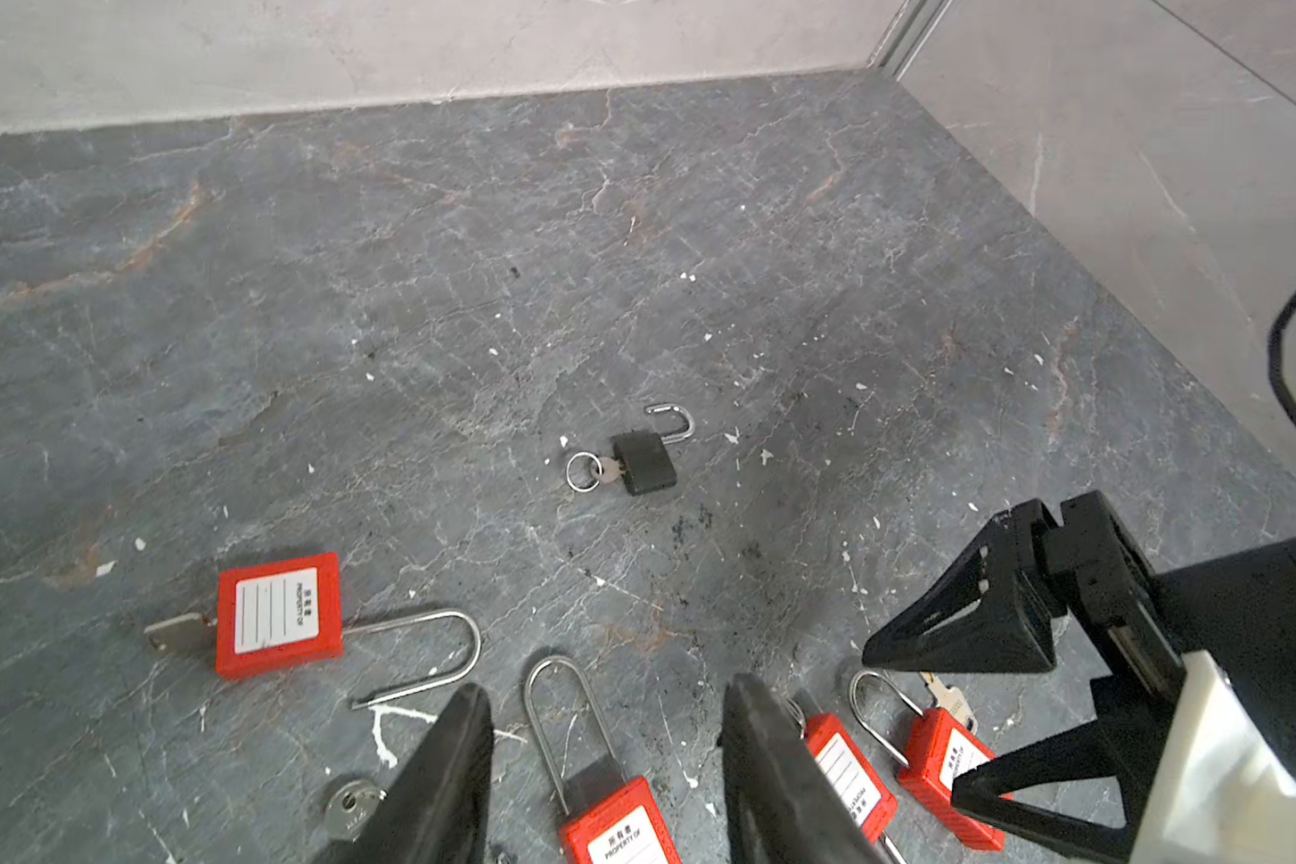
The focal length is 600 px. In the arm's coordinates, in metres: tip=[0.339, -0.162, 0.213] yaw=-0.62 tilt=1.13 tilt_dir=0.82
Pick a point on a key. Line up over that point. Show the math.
Key: pixel (951, 695)
Where the gripper would land: (480, 815)
Error right in the image: about 0.254 m
Error up in the image: about 0.052 m
Image right, in the arm's axes = (cos(yaw), sin(yaw)) = (cos(-0.62), sin(-0.62)) = (0.814, -0.581)
Image up, in the arm's axes = (-sin(yaw), cos(yaw)) = (0.581, 0.814)
Move = error right * image right + error up * image up = 0.254 * (0.814, -0.581) + 0.052 * (0.581, 0.814) = (0.237, -0.105) m
Goal = tip + move = (0.339, -0.162) + (0.237, -0.105) = (0.576, -0.267) m
Length of the move = sqrt(0.237^2 + (-0.105)^2) = 0.259 m
Lined up already (within 0.02 m)? 0.259 >= 0.02, so no
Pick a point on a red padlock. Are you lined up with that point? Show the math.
Red padlock: pixel (619, 844)
Where the gripper would land: (480, 815)
Error right in the image: about 0.054 m
Error up in the image: about -0.010 m
Image right, in the arm's axes = (cos(yaw), sin(yaw)) = (cos(-0.62), sin(-0.62)) = (0.814, -0.581)
Image up, in the arm's axes = (-sin(yaw), cos(yaw)) = (0.581, 0.814)
Move = error right * image right + error up * image up = 0.054 * (0.814, -0.581) + (-0.010) * (0.581, 0.814) = (0.038, -0.040) m
Goal = tip + move = (0.339, -0.162) + (0.038, -0.040) = (0.377, -0.202) m
Length of the move = sqrt(0.038^2 + (-0.040)^2) = 0.055 m
Lined up (within 0.02 m)? 0.055 >= 0.02, so no
